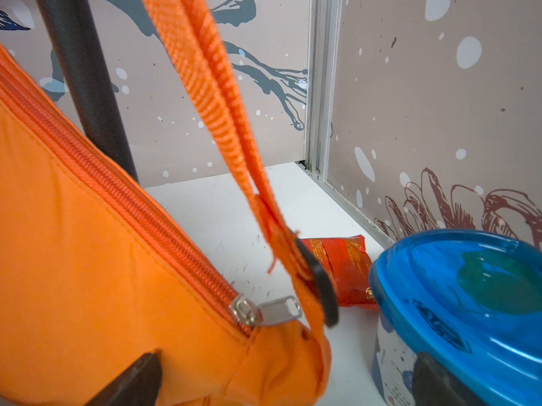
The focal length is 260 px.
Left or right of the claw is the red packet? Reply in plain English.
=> To line up with the red packet, the gripper must shift right.
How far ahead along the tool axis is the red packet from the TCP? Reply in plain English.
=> The forward distance from the fingertips along the approach axis to the red packet is 16.3 centimetres.
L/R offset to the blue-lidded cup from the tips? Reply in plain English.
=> Taken left-right from the claw, the blue-lidded cup is located 10.7 centimetres right.
